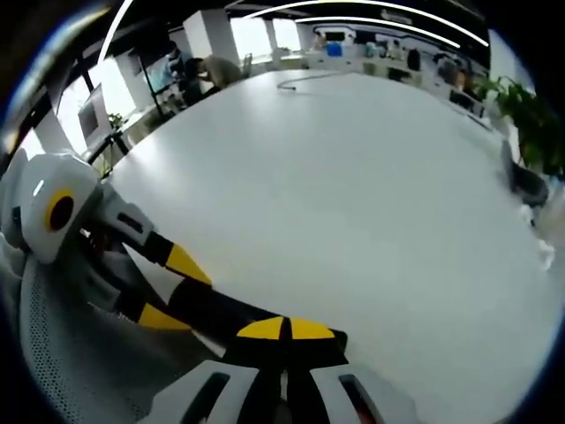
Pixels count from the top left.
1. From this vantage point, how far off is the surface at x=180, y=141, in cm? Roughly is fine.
37
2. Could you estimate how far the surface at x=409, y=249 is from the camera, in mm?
147
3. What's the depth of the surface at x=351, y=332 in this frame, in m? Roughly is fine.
0.12
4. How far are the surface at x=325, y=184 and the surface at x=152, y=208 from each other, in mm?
258
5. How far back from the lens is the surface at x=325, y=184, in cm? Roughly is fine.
21
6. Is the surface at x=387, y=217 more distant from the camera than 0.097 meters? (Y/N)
Y
